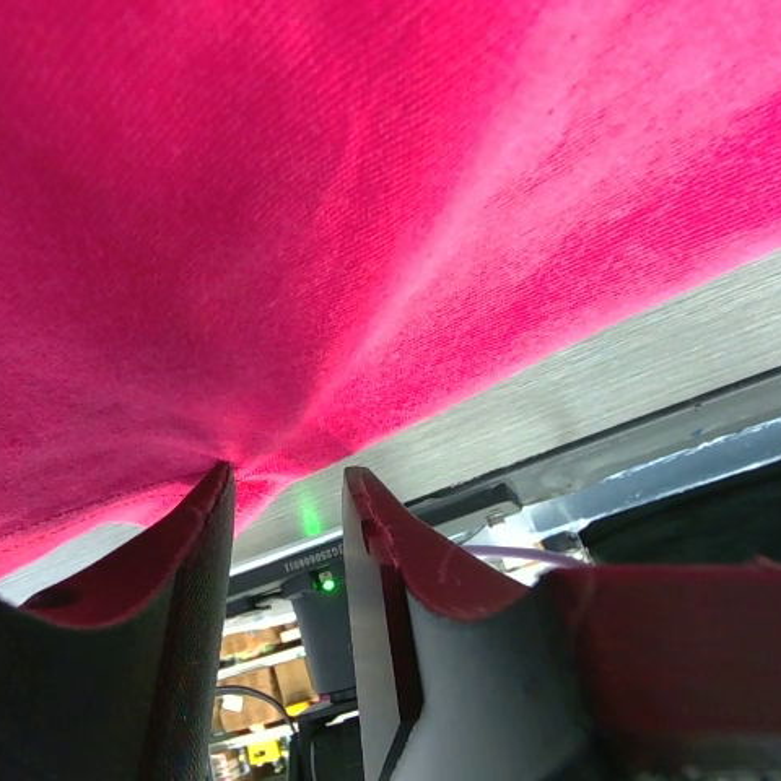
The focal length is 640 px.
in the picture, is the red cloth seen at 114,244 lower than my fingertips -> No
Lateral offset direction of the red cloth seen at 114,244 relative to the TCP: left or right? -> Left
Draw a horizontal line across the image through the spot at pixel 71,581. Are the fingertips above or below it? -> Above
